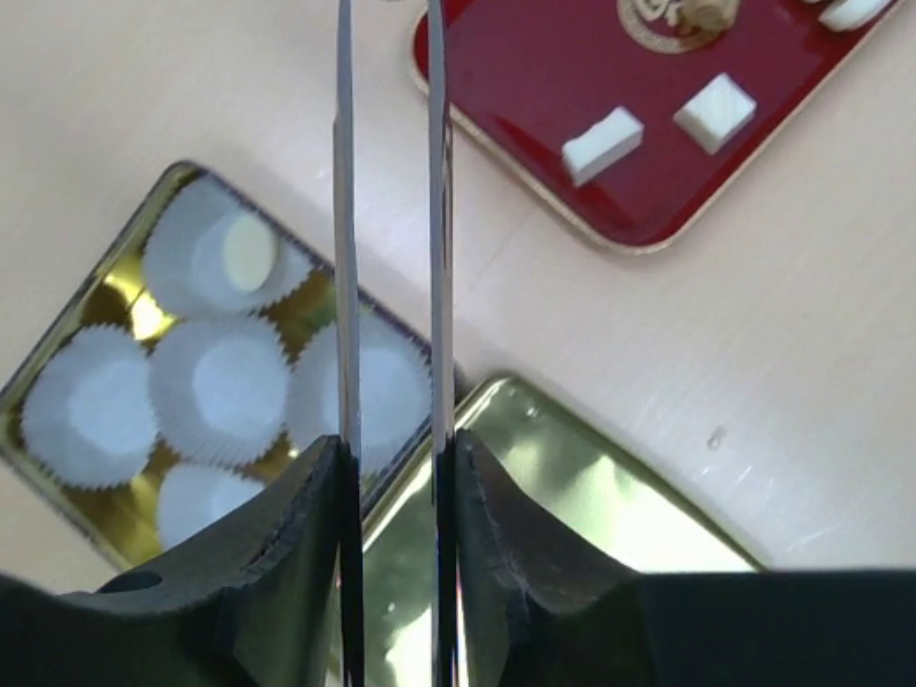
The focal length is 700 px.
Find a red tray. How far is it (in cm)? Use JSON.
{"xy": [552, 46], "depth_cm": 34.8}
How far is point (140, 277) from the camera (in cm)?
35.1
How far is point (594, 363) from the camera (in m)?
0.341
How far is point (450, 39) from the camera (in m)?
0.355
